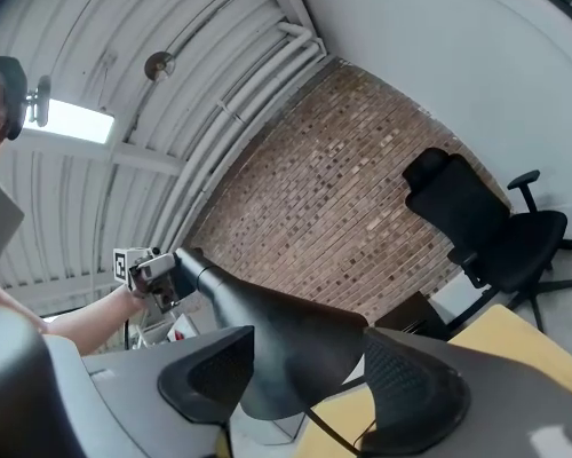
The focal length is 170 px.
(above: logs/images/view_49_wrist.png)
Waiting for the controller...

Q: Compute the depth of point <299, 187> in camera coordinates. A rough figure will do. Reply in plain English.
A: The depth is 149 cm.
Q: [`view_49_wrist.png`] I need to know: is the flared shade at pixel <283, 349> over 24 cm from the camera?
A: No.
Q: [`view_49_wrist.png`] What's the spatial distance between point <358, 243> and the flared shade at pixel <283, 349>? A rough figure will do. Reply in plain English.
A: The distance is about 127 cm.
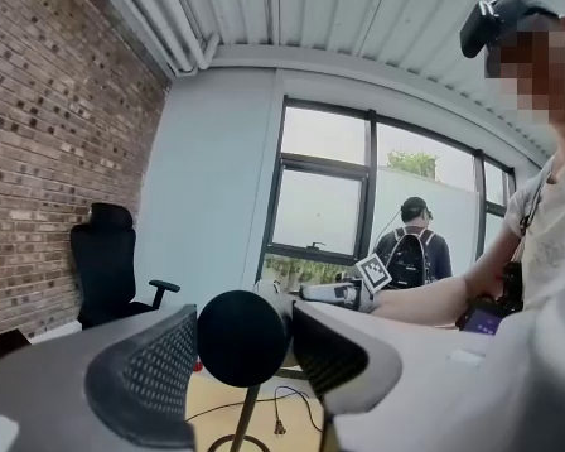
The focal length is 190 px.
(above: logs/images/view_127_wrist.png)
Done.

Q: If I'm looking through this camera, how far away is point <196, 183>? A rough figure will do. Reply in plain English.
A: Around 145 cm.
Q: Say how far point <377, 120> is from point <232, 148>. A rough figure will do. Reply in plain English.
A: 156 cm
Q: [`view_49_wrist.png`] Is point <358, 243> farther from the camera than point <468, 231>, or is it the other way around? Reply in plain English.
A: Point <358, 243>.
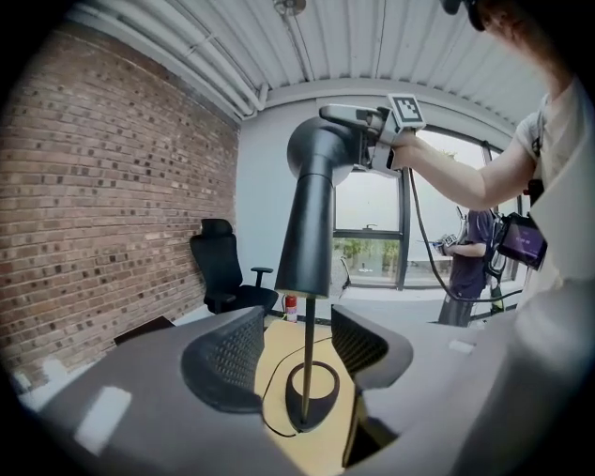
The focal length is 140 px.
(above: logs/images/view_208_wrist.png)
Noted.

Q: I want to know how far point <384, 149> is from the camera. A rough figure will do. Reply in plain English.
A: It's about 21 cm away.
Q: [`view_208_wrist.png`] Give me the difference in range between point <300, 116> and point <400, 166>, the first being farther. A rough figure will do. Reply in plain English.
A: Around 118 cm deeper.
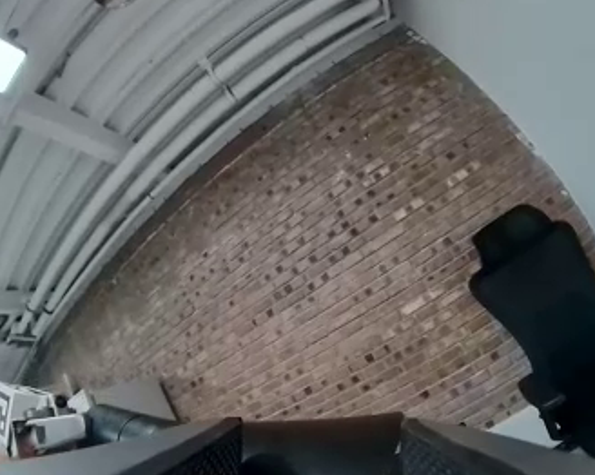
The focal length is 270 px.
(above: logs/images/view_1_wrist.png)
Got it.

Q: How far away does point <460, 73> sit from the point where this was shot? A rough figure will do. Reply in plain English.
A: Depth: 136 cm.
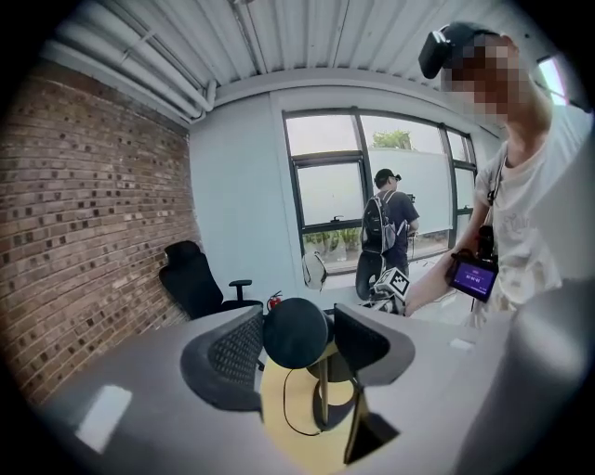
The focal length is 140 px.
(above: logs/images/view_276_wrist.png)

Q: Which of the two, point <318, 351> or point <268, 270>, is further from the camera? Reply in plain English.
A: I think point <268, 270>.
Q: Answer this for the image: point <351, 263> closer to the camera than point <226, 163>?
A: No.
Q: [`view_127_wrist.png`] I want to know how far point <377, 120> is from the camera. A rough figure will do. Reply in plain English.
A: 182 cm.
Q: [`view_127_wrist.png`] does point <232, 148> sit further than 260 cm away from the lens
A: No.
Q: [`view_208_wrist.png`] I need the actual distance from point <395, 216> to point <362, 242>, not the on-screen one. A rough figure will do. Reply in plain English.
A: Roughly 52 cm in a straight line.
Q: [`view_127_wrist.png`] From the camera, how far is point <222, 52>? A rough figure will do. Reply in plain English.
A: 131 cm, roughly.
